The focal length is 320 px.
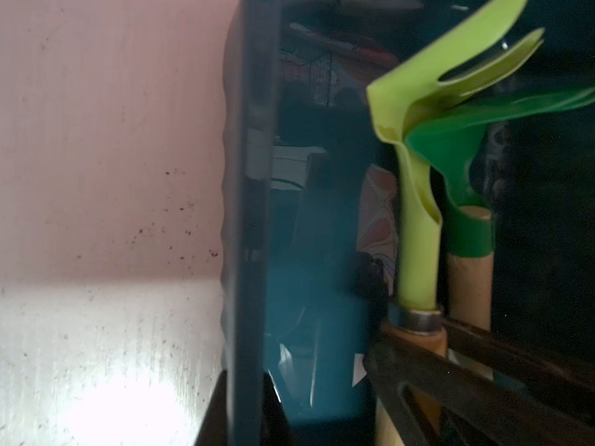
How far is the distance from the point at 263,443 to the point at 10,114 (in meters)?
0.105

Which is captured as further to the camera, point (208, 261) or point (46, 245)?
point (208, 261)

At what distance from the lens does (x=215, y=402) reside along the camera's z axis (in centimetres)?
7.8

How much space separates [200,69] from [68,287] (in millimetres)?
81

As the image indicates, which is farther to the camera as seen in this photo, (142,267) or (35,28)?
(142,267)

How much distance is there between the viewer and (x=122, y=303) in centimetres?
10.3

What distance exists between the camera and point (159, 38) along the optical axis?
93 millimetres

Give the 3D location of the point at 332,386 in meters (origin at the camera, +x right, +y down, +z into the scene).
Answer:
(0.015, 0.073, 0.160)

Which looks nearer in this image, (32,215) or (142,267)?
(32,215)

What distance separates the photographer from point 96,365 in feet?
0.336

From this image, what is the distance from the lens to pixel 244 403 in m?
0.061

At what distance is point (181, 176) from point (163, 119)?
0.019 metres

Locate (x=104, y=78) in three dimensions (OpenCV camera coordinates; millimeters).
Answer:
(-59, -42, 87)

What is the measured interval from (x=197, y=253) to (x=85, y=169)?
0.046 meters

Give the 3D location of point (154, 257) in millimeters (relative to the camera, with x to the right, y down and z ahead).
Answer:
(-51, 11, 106)

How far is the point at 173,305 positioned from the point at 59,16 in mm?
95

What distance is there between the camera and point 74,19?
0.264ft

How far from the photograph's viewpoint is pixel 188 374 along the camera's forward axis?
0.400 feet

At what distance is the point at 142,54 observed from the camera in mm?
91

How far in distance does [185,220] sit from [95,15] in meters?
0.066

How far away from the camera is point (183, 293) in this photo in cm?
11.4
